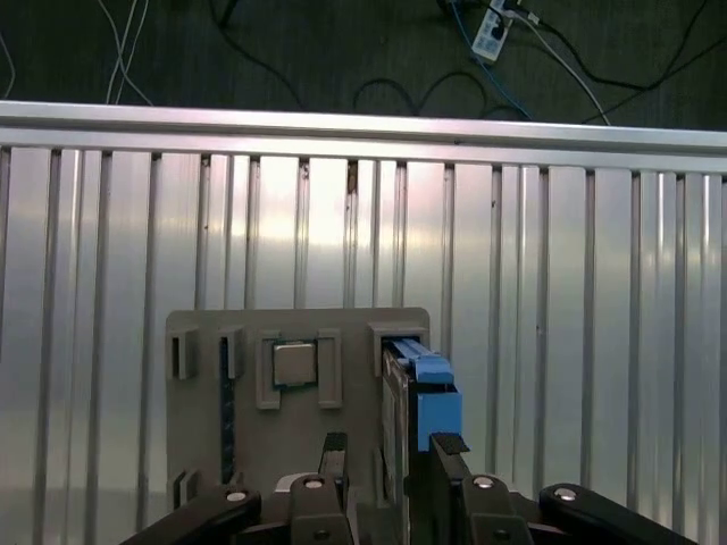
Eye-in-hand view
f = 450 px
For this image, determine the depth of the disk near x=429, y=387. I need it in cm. Somewhere near 20.7 cm.
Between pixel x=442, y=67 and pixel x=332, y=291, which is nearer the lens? Should be pixel x=332, y=291.
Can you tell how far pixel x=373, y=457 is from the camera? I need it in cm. Looks like 35.2 cm.
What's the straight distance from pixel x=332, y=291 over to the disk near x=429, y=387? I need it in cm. Best guess: 17.1 cm.
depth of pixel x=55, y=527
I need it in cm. 35.0 cm from the camera.
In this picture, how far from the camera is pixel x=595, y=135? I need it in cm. Around 37.5 cm.
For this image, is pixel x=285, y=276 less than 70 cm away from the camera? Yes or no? Yes
